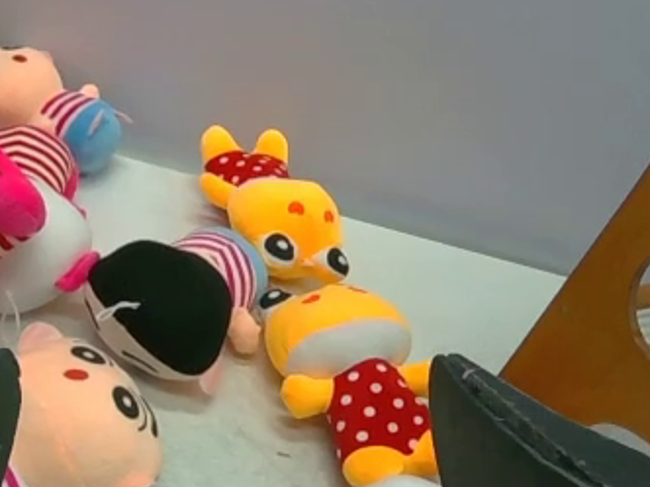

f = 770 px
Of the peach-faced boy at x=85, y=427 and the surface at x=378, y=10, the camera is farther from the surface at x=378, y=10.
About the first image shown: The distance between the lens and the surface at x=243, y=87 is 81.8 cm.
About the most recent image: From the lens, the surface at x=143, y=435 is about 44.2 cm away.
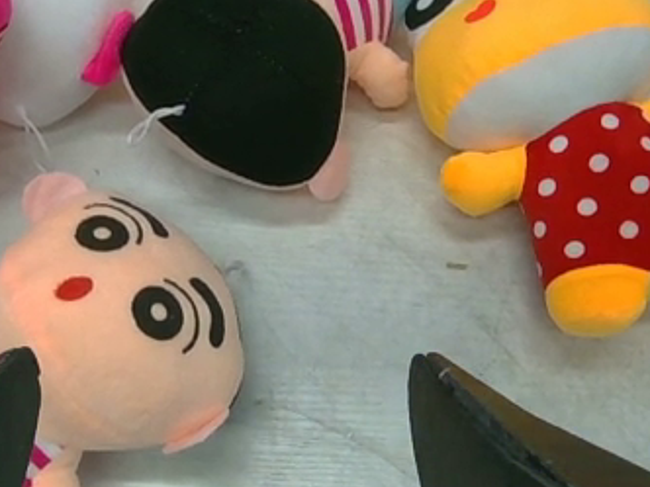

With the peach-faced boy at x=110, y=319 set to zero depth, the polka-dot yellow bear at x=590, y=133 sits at 7.2 cm.
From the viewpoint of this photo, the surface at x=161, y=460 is 35.9 cm away.
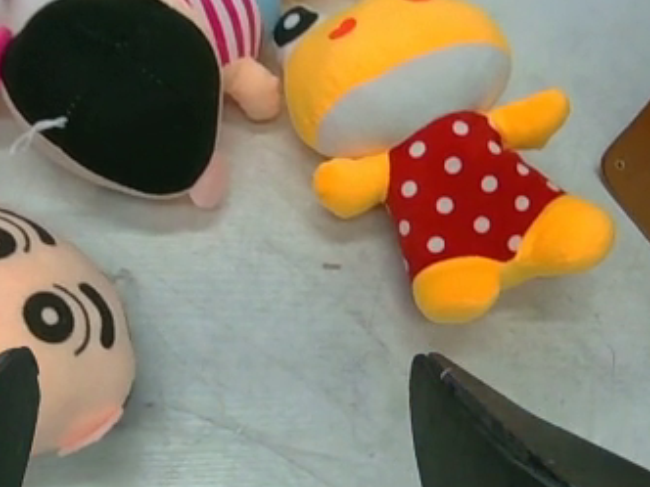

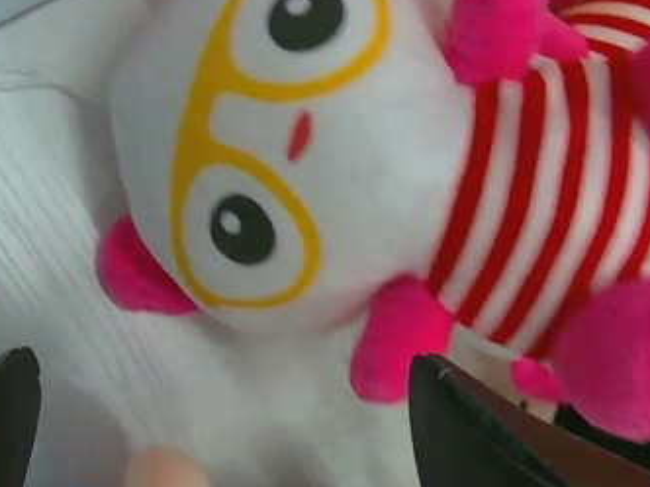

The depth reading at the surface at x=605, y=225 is 20.4 cm.
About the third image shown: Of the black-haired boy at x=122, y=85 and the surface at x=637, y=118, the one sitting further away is the surface at x=637, y=118.
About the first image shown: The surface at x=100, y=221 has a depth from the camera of 71.1 cm.
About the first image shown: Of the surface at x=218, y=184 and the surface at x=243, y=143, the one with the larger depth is the surface at x=243, y=143.
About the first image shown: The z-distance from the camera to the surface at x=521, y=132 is 87.2 cm.
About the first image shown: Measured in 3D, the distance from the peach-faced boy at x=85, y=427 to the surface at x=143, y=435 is 3.9 cm.
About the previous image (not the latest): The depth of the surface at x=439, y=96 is 38.8 cm.
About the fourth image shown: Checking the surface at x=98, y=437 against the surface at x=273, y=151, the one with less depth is the surface at x=273, y=151.
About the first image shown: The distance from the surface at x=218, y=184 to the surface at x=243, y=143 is 12.7 cm.
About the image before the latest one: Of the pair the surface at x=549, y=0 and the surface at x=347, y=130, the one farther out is the surface at x=549, y=0.
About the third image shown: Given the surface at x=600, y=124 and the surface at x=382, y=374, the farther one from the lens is the surface at x=600, y=124.
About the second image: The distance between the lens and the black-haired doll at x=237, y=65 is 34.0 cm.
